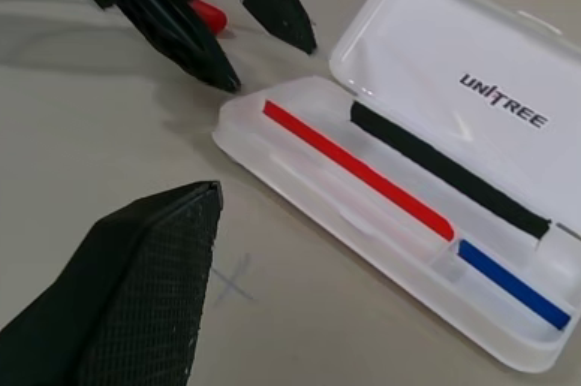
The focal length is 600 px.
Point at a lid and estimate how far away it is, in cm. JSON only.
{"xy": [542, 118], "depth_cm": 30.9}
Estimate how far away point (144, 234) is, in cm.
7.3
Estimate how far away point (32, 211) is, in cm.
25.2
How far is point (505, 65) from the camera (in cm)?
31.6
